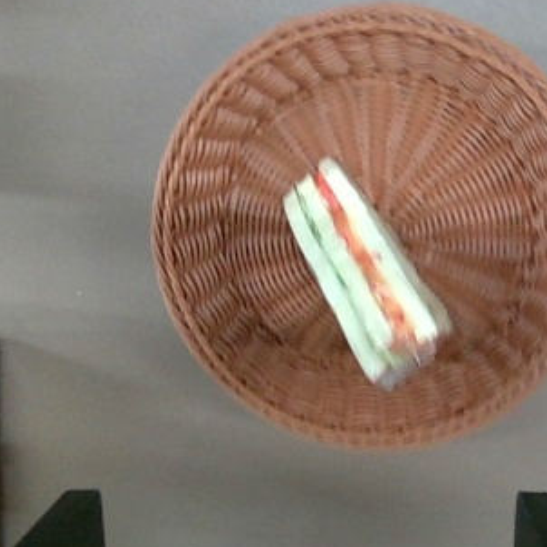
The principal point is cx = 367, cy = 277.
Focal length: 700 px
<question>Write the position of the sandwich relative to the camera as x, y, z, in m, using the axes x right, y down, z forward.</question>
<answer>(0.014, 0.023, 0.405)</answer>
